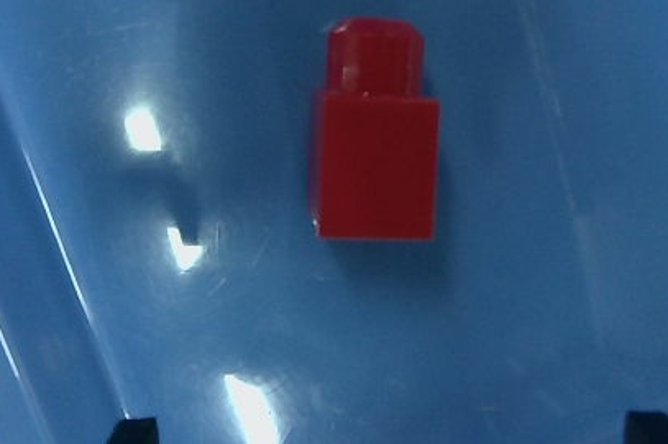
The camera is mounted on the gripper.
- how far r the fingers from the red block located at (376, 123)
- about 0.076 m
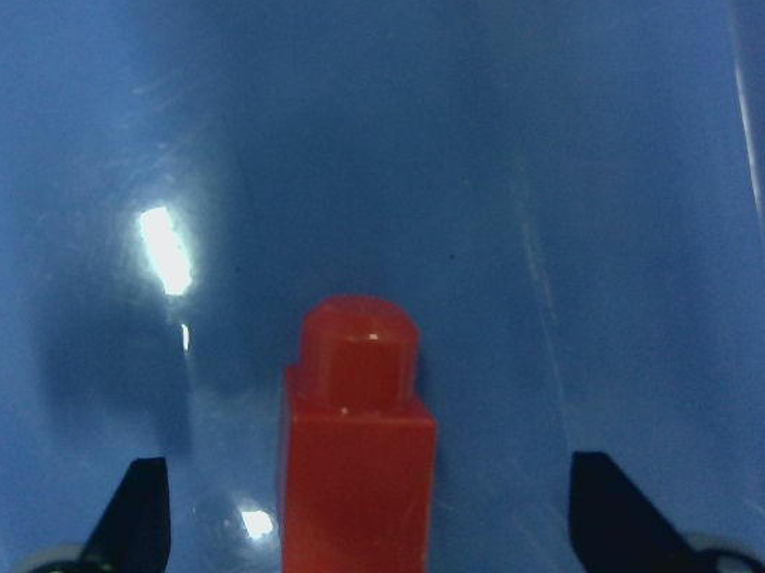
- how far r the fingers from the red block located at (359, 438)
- about 0.025 m
